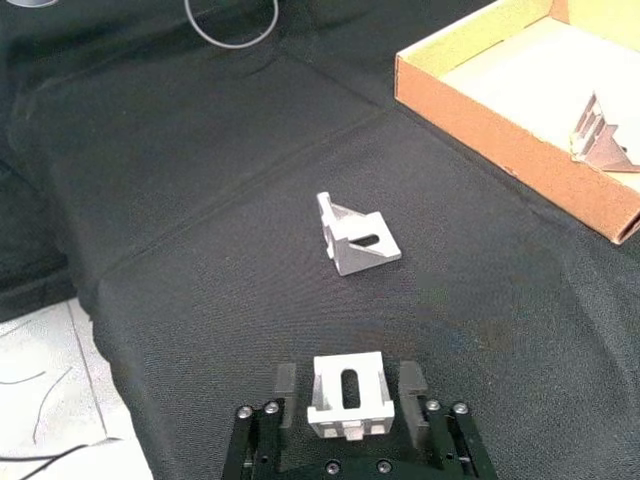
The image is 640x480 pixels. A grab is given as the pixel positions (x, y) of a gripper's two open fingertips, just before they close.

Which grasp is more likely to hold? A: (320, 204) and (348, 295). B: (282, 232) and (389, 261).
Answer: A

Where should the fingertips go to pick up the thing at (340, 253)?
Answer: [[342, 200], [377, 280]]

